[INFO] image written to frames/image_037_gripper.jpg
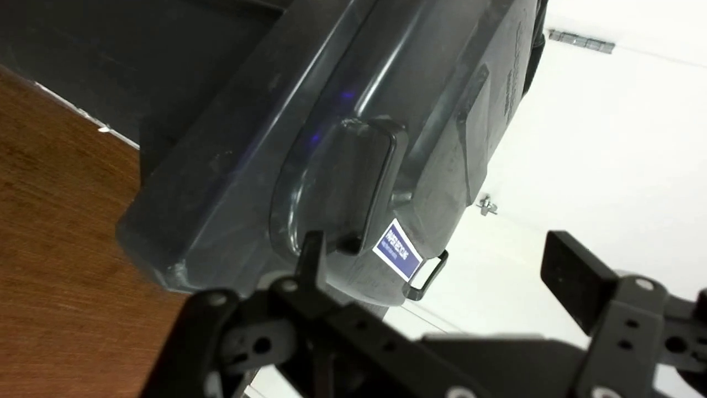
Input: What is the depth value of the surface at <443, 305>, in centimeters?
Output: Its depth is about 269.8 cm.
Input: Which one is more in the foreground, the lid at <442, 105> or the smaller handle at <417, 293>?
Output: The lid is closest.
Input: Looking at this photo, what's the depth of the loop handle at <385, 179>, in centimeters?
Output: I'd say 26.1 cm.
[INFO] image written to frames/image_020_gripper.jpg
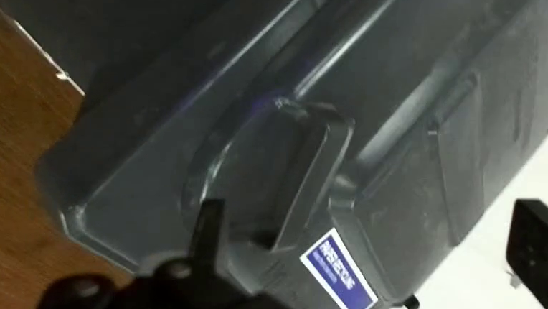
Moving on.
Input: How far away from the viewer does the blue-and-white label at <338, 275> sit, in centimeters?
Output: Maybe 43.6 cm.
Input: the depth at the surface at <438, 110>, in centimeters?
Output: Around 36.8 cm.
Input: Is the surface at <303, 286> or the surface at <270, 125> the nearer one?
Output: Going with the surface at <270, 125>.
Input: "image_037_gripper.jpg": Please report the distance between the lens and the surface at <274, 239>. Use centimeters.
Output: Somewhere near 27.1 cm.
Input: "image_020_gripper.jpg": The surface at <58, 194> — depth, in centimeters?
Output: About 29.6 cm.
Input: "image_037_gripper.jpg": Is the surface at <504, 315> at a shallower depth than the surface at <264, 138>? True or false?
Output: False
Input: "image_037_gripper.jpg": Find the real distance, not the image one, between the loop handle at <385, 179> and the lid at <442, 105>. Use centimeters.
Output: Around 9.7 cm.
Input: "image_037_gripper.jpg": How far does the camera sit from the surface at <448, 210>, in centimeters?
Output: I'd estimate 44.5 cm.
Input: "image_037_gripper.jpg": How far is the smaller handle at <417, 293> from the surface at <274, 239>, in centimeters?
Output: The distance is about 31.2 cm.
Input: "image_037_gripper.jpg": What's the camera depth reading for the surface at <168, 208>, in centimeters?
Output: About 23.5 cm.
